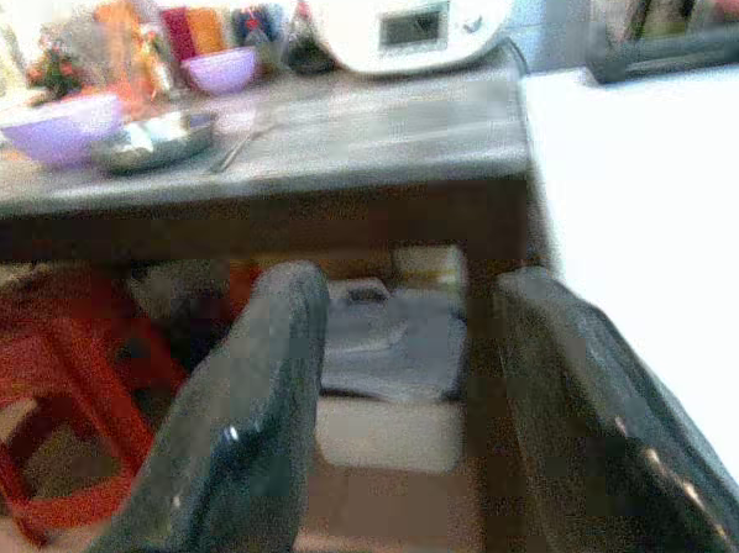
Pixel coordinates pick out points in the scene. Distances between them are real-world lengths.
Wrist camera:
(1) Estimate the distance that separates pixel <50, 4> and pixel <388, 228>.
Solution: Around 41.6 inches.
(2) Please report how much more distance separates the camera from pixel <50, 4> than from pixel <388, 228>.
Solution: Around 23.2 inches.
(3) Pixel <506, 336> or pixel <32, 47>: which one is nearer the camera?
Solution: Pixel <506, 336>.
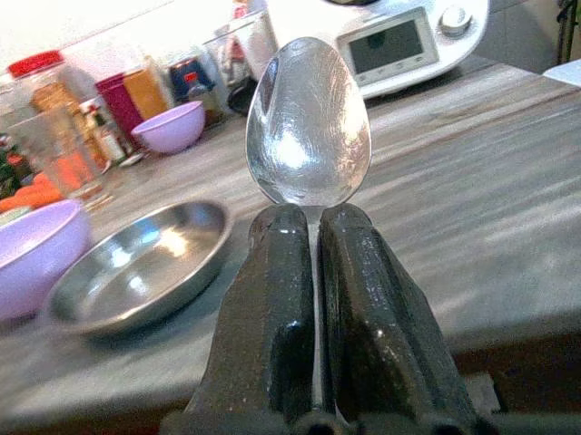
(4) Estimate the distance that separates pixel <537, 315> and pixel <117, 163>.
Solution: Around 30.3 inches.
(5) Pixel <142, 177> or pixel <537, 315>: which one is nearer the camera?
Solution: Pixel <537, 315>.
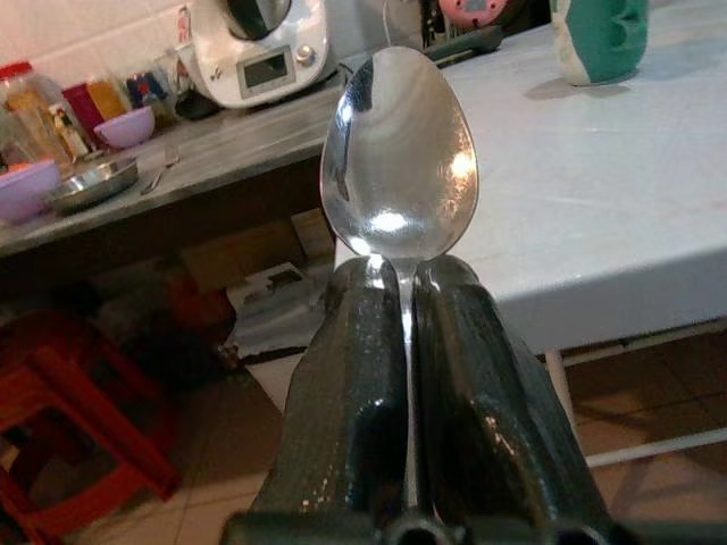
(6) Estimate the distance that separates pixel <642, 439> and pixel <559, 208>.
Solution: Around 32.5 inches.
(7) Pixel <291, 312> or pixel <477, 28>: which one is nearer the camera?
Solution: Pixel <477, 28>.
